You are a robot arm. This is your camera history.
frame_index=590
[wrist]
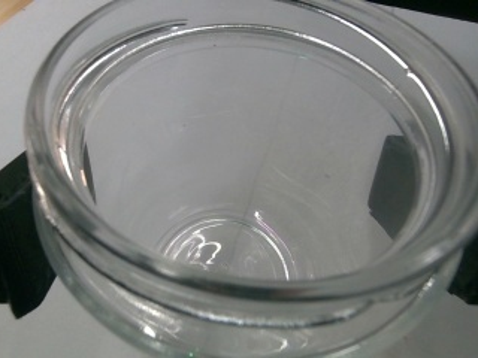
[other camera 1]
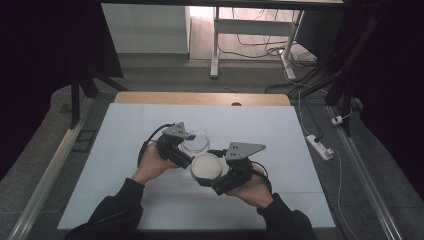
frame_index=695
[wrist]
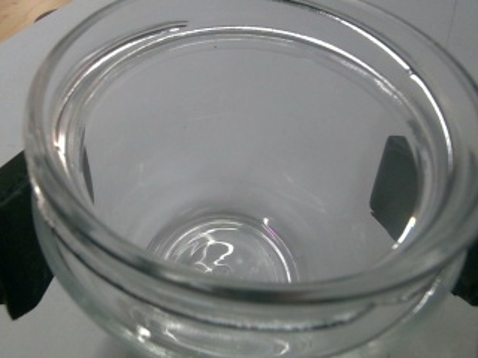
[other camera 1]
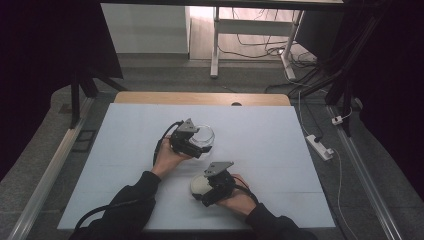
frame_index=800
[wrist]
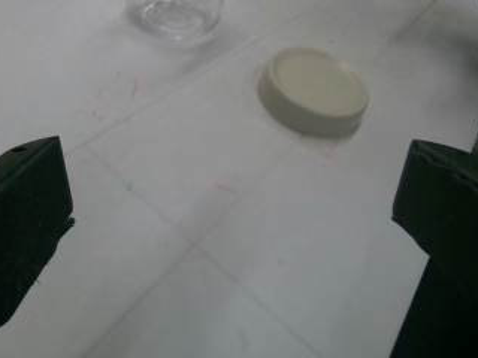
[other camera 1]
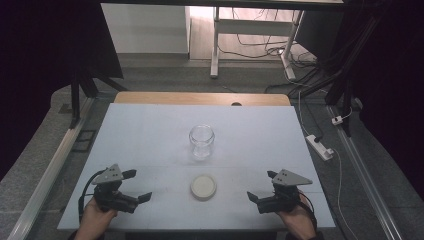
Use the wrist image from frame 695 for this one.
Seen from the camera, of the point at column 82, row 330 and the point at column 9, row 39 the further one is the point at column 9, row 39.
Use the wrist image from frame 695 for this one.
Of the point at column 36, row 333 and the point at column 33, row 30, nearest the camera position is the point at column 36, row 333.
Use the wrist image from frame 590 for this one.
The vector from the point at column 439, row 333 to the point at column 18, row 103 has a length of 34 cm.
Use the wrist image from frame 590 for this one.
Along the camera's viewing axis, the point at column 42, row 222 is 7 cm out.
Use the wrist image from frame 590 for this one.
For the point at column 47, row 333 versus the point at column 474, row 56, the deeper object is the point at column 474, row 56.
